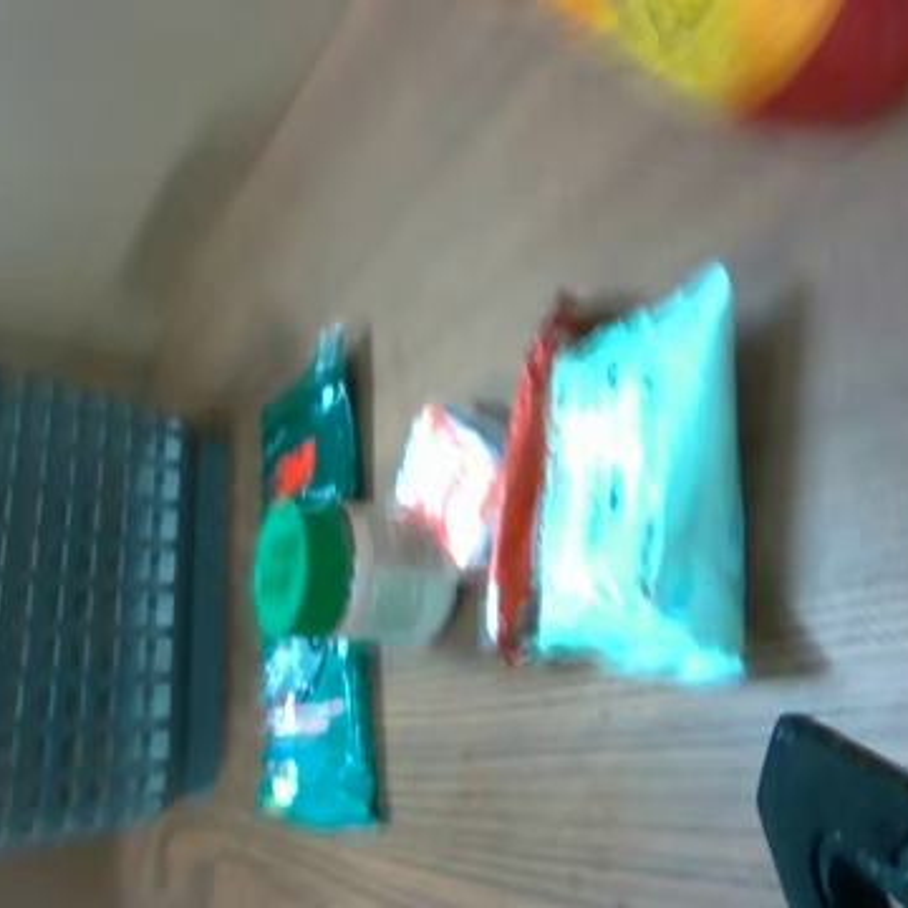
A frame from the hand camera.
Could you estimate how far the jar seen at (356, 576) is from the fingertips of the gripper? 0.272 m
